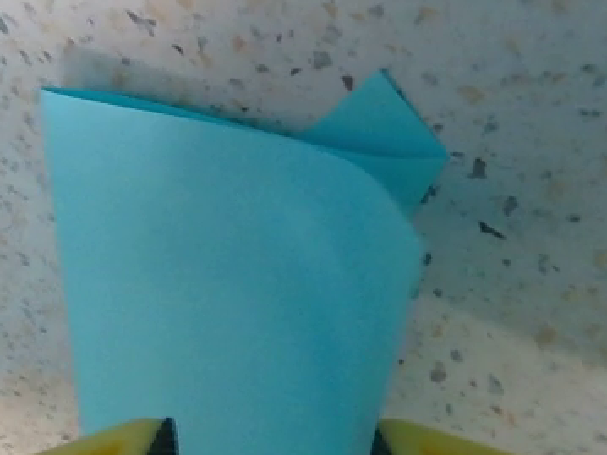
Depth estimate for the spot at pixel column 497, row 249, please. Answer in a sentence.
The camera is 4.2 inches from the spot at pixel column 497, row 249.
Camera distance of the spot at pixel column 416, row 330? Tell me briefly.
Looks like 4.7 inches.
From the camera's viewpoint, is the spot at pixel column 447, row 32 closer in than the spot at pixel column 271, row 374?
Yep
